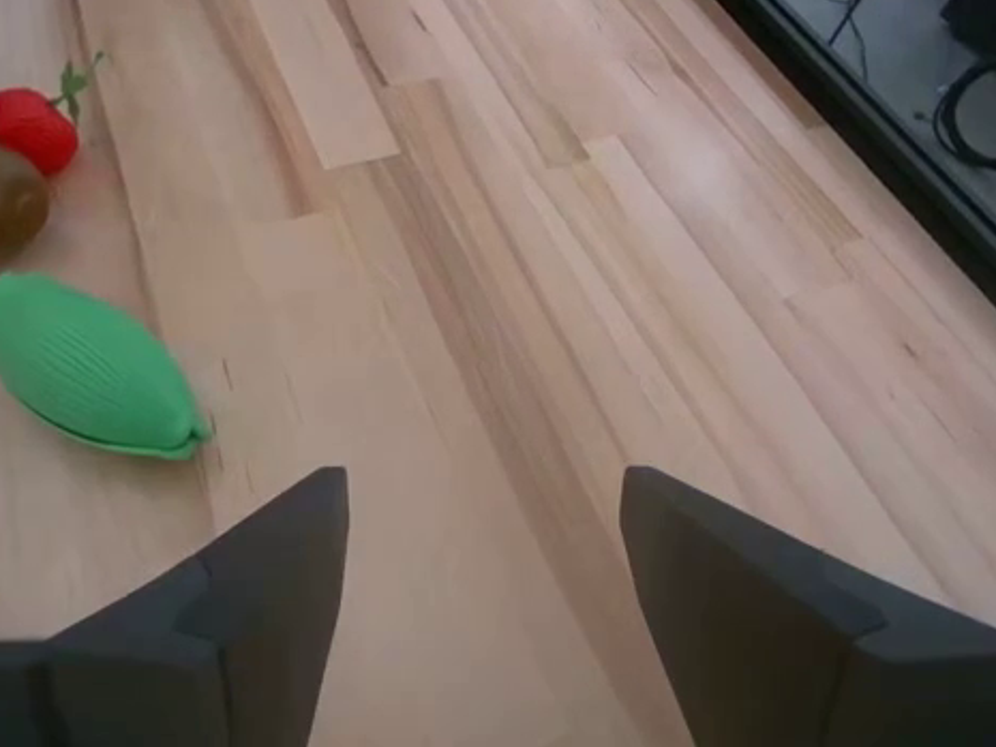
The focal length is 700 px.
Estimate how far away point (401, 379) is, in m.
0.29
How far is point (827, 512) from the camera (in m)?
0.28
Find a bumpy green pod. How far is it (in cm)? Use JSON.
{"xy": [84, 367], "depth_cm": 23.8}
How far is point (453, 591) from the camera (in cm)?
25.0
